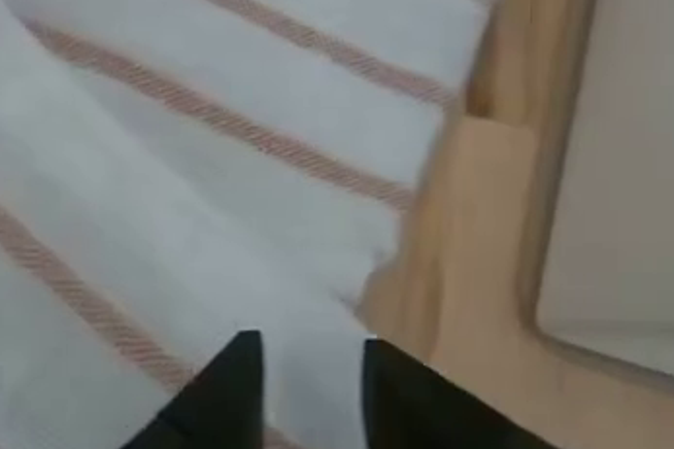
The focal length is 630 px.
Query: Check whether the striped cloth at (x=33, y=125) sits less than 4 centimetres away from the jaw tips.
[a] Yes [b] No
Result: [b]
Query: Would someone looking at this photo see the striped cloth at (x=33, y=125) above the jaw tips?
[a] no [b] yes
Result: [b]
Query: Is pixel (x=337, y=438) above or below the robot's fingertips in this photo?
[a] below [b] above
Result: [a]
